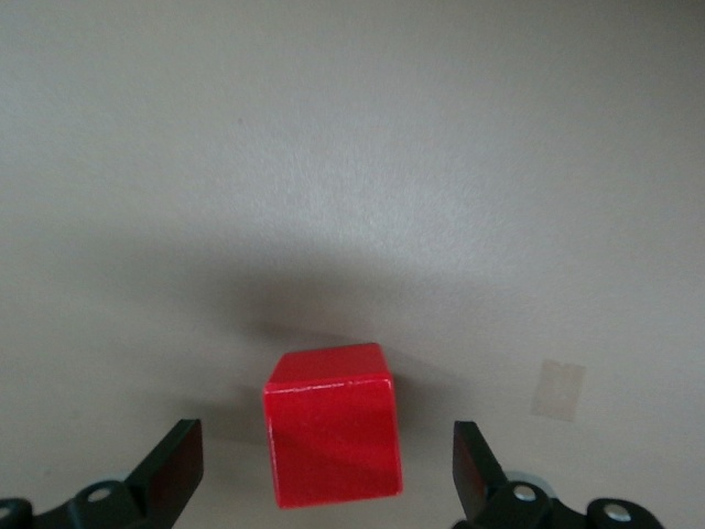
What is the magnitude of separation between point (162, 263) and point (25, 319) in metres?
0.07

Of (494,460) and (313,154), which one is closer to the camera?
(494,460)

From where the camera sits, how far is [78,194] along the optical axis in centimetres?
19.8

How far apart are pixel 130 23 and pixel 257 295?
0.452 ft

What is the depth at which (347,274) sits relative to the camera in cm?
20.7

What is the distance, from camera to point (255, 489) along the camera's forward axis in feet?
0.69

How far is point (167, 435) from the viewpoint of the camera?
136 mm

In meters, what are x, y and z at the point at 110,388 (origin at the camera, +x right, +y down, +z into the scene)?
(-0.118, 0.057, 0.204)

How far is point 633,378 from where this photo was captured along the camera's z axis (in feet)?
0.71

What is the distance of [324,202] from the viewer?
204mm

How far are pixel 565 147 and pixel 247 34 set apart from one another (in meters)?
0.16

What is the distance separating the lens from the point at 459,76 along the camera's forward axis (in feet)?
0.67

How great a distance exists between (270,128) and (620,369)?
21.2 cm

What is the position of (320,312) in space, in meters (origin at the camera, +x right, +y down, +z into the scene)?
(-0.017, 0.021, 0.207)

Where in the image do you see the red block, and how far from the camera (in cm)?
(331,424), 16.3 cm

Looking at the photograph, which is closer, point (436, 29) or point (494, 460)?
point (494, 460)

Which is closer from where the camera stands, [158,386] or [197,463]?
[197,463]

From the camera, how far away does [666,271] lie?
0.21 m
